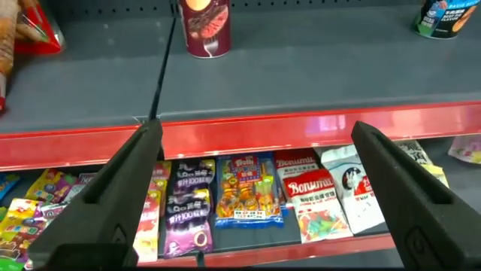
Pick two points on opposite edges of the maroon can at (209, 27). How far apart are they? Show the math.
Real size ≈ 6.1 cm
Endpoints: (183, 29), (229, 27)
Apparent size = √((229 − 183)² + (29 − 27)²) = 46 px
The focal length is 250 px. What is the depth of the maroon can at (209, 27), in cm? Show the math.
Distance from the camera = focal length × real size ÷ apparent size = 250 × 6.1 ÷ 46 = 33.2 cm
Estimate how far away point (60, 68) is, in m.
0.34
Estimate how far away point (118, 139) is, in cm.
26.0
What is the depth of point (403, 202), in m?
0.09
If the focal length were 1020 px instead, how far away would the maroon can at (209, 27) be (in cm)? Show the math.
Distance from the camera = focal length × real size ÷ apparent size = 1020 × 6.1 ÷ 46 = 135.3 cm
